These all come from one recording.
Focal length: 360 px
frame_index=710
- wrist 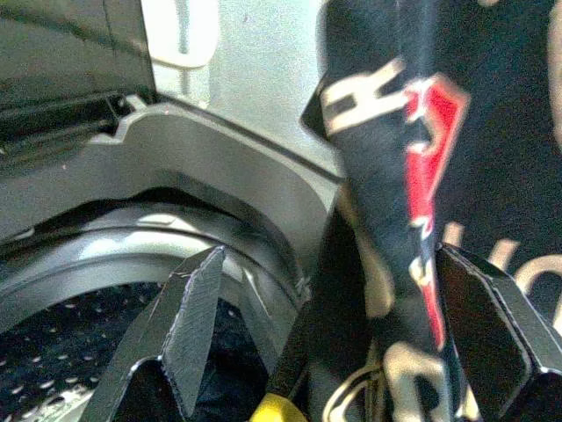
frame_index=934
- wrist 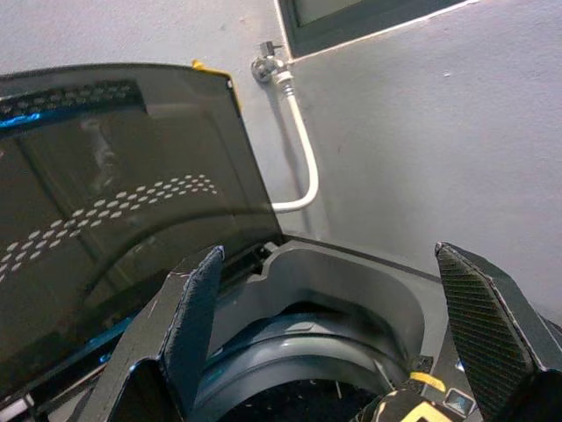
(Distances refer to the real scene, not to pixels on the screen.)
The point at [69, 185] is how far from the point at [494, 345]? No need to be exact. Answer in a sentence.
The direct distance between the point at [494, 345] and the point at [69, 185] works out to 42 centimeters.

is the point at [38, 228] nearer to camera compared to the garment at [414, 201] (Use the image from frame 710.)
nope

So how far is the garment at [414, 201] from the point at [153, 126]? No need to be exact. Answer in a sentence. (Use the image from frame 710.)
The 3D distance between the garment at [414, 201] and the point at [153, 126] comes to 32 centimeters.

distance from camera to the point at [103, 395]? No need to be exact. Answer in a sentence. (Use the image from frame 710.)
The distance from the camera to the point at [103, 395] comes out to 6 centimeters.

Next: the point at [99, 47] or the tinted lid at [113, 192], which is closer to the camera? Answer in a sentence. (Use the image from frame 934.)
From the camera's viewpoint, the closer of the point at [99, 47] and the tinted lid at [113, 192] is the tinted lid at [113, 192].

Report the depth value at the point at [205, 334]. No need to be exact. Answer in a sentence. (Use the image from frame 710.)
The distance from the camera to the point at [205, 334] is 9 centimeters.

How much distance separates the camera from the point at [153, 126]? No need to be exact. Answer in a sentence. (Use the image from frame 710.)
The z-distance from the camera to the point at [153, 126] is 35 centimeters.

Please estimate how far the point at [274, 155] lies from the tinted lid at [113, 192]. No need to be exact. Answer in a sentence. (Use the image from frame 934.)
The distance of the point at [274, 155] from the tinted lid at [113, 192] is about 48 centimeters.

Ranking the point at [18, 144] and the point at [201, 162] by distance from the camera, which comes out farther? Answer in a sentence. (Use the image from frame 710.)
When the point at [18, 144] and the point at [201, 162] are compared by camera distance, the farther is the point at [201, 162].

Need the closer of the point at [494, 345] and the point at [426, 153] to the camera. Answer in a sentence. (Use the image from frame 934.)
In the comparison between the point at [494, 345] and the point at [426, 153], the closer to the camera is the point at [494, 345].

